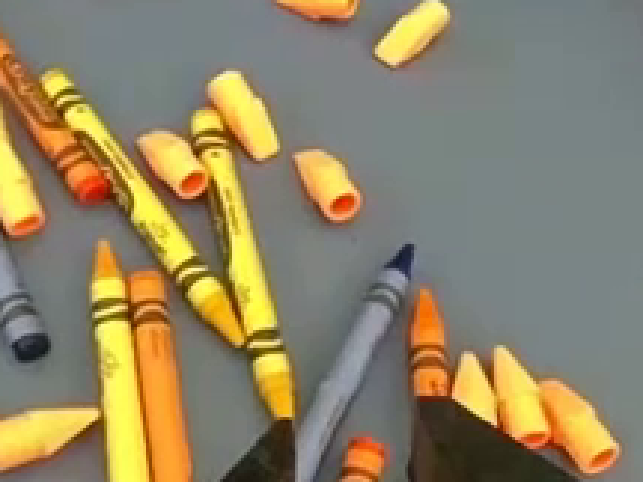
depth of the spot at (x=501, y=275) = 26 centimeters
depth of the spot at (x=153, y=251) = 24 centimeters
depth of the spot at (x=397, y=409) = 23 centimeters
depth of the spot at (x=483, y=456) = 9 centimeters
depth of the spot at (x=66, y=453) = 21 centimeters
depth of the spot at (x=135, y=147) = 26 centimeters
